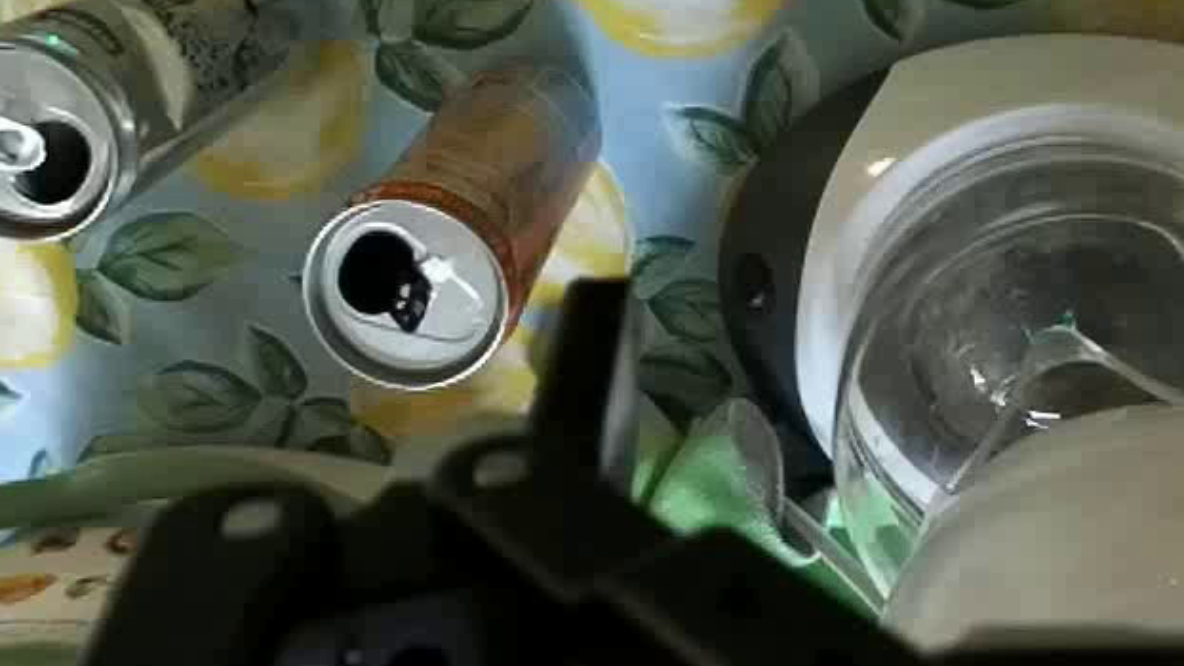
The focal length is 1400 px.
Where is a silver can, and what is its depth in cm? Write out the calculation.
Location: (73, 101)
Endpoints: (75, 0), (163, 175)
Size in pixels = √((163 - 75)² + (175 - 0)²) = 196 px
True size ≈ 5.2 cm
Depth = focal length · true size / size in pixels = 1400 · 5.2 / 196 = 37.1 cm
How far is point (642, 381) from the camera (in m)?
0.53
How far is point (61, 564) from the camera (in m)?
0.46
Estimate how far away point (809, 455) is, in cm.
51.0
